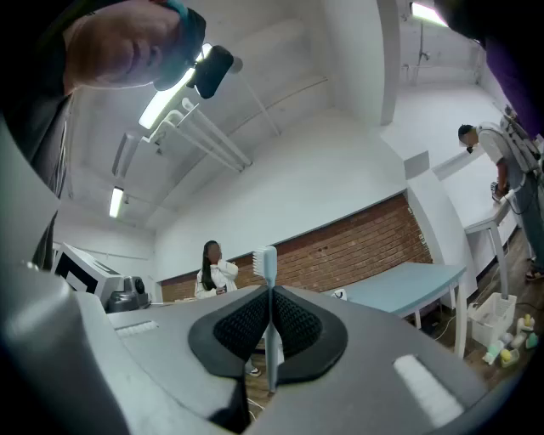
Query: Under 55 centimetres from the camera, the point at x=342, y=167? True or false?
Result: false
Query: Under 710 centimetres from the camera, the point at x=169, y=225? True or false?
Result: true
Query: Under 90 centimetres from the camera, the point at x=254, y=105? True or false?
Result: false
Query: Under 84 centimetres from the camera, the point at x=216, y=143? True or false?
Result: false
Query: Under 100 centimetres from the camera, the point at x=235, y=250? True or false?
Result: false
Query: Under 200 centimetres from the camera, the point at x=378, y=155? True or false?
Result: true
